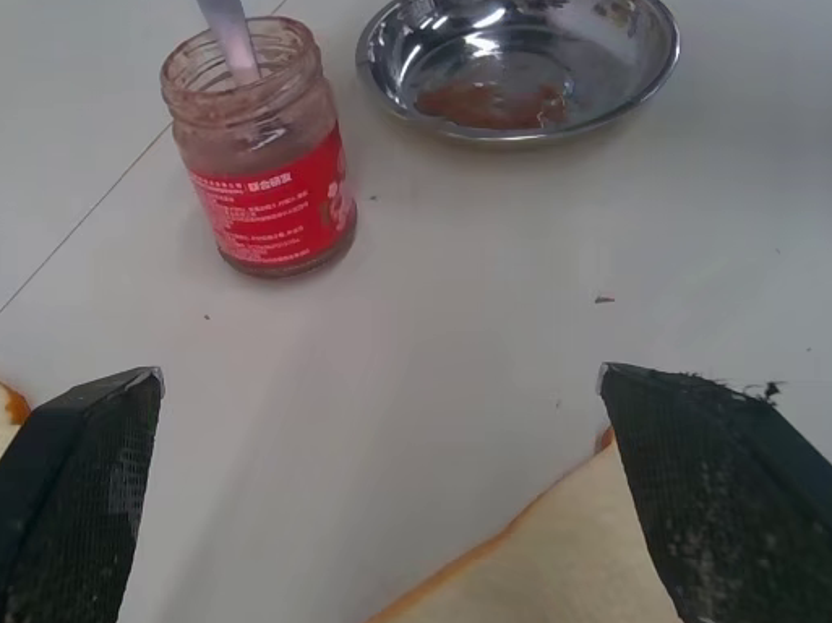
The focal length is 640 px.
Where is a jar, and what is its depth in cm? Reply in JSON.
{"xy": [258, 143], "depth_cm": 19.9}
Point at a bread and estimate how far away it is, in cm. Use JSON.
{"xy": [550, 622], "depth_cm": 16.1}
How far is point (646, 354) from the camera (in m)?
0.208
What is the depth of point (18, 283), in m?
0.275
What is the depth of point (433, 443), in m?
0.200
